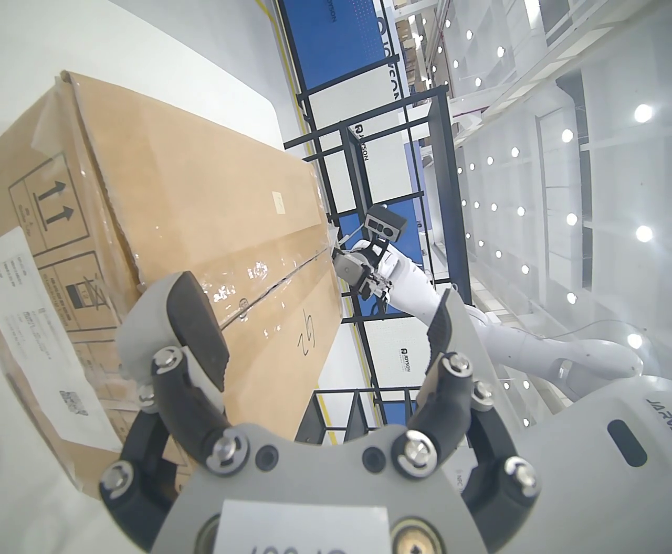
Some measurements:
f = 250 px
> distance from camera to the surface at (312, 326)? Measure in mm.
270
> distance from camera to the surface at (266, 188)? Measure in mm.
213
> distance from camera to the surface at (365, 22)? Measure in mm.
2298
> distance from camera to the surface at (537, 164)? Measure in mm.
4509
> distance from camera to the surface at (395, 194)? Measure in mm.
2767
> distance from camera to the surface at (269, 364)? Measure in mm.
176
> Measure the straight-line distance from the surface at (363, 184) to the surface at (266, 188). Measure in mm.
1053
> How far are the surface at (395, 194) and the surface at (365, 22) from each other? Measure in mm.
1686
